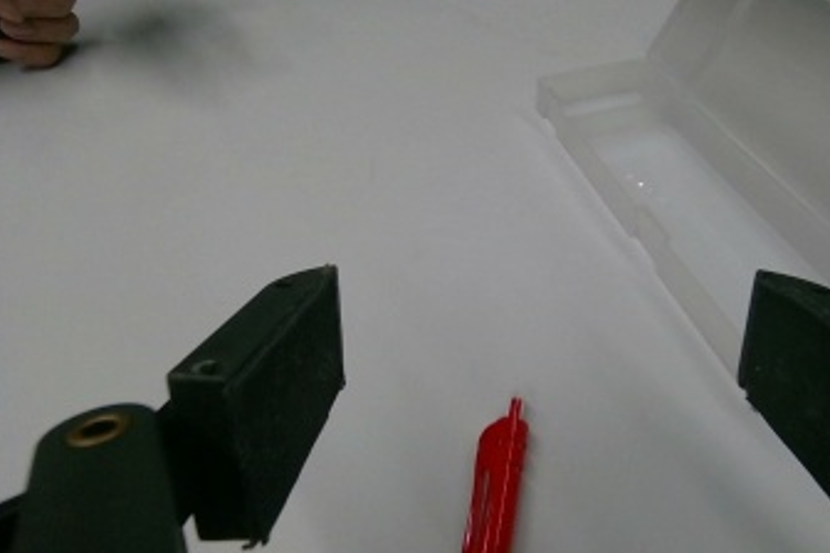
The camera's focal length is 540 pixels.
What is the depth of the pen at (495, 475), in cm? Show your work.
Physical size ~ 1.5 cm
Opposite edges: (475, 472), (521, 479)
Apparent size = sqrt((521 - 475)**2 + (479 - 472)**2) = 47 px
Depth = focal length * physical size / apparent size = 540 * 1.5 / 47 = 17.2 cm
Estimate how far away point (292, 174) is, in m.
0.285
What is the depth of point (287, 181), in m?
0.281
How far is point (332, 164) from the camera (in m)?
0.291
